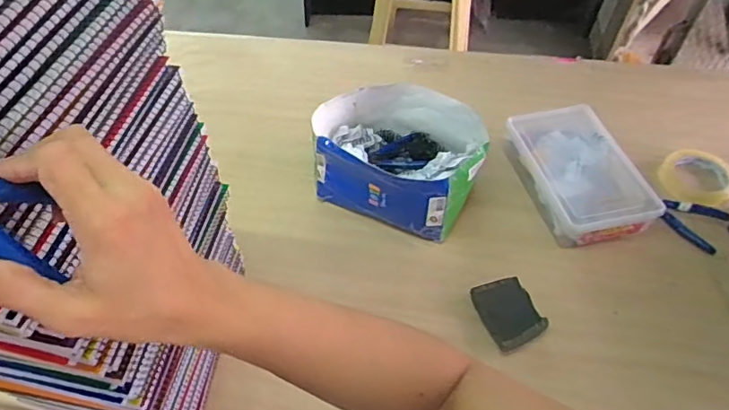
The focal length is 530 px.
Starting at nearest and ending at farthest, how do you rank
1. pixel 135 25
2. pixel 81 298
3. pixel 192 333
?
pixel 81 298
pixel 192 333
pixel 135 25

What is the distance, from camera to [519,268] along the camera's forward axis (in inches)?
33.58

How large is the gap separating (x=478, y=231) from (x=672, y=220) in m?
0.319

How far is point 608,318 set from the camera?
84.7 cm

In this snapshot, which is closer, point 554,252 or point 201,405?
point 201,405

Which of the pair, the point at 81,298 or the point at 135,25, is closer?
the point at 81,298

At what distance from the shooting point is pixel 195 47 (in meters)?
1.191

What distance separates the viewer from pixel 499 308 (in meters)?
0.787

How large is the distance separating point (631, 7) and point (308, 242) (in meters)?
2.286

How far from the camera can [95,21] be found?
330mm

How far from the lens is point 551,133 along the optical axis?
3.302 ft

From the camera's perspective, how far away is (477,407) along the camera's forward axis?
36.1 cm

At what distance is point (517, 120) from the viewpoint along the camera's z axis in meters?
0.997

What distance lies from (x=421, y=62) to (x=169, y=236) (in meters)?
0.990

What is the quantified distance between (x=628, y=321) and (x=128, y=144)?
2.506ft

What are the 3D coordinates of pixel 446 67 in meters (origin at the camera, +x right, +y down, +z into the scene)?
(0.185, -0.315, 1.221)

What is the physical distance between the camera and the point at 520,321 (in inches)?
30.74

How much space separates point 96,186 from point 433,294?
0.648 m

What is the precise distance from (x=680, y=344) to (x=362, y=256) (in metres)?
0.472

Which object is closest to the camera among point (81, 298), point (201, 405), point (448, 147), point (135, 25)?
point (81, 298)

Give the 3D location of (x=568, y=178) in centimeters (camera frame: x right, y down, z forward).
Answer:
(34.3, -4.6, 94.7)

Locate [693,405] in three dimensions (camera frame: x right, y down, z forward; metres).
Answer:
(0.439, 0.269, 0.785)
